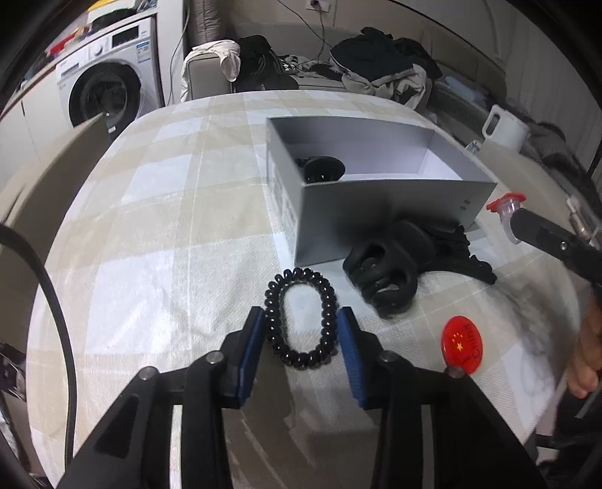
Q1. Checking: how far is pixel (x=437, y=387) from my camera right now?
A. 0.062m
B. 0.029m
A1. A

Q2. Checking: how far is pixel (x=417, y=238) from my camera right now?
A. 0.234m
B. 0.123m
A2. B

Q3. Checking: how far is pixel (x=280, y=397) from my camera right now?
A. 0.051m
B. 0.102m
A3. B

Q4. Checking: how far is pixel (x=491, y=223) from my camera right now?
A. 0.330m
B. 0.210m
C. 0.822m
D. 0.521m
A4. B

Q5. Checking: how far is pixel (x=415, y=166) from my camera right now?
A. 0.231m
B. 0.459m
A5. A

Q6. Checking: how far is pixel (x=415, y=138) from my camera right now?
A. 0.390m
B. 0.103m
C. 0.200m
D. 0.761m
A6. C

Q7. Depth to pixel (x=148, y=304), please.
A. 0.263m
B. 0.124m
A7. B

